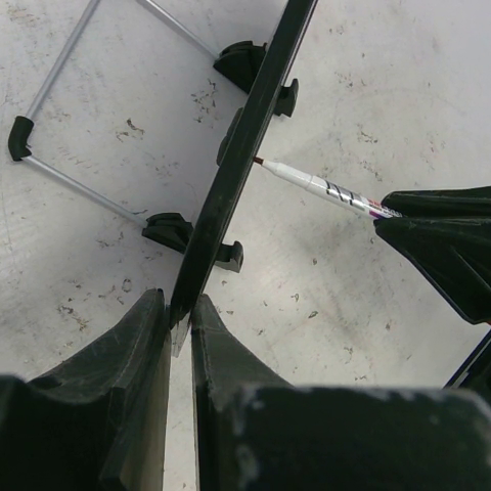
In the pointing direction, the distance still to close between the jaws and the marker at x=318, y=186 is 11 centimetres.
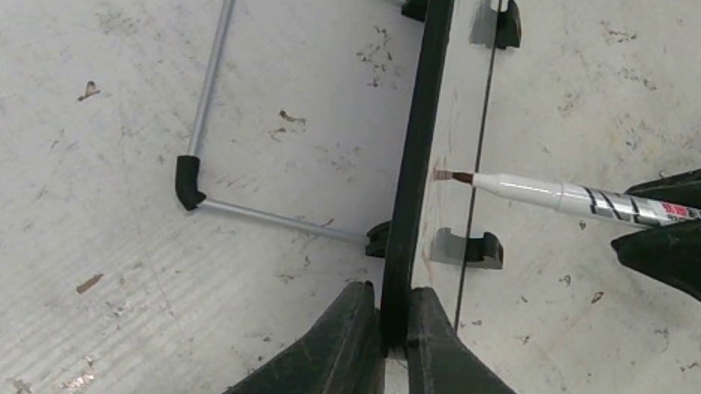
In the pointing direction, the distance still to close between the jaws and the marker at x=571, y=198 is 6 centimetres.
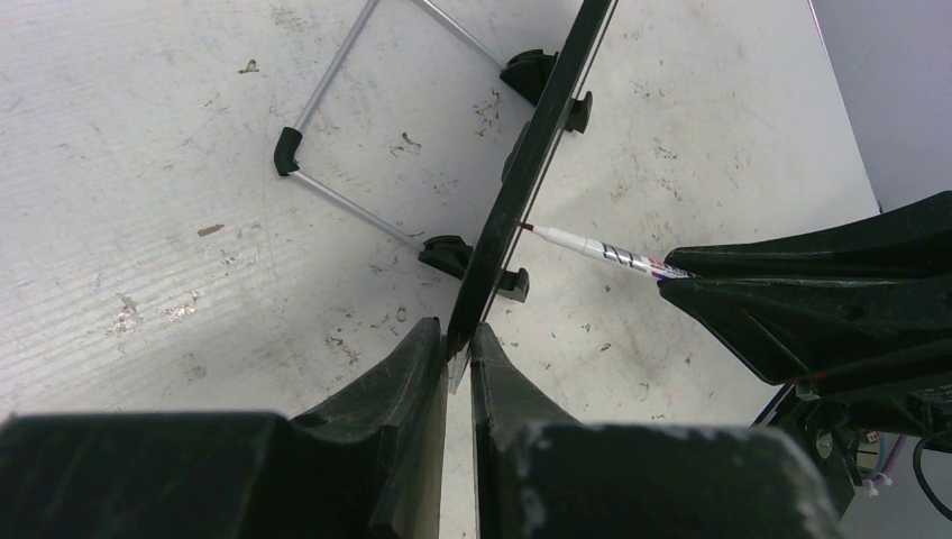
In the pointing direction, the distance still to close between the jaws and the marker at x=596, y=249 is 9 centimetres.
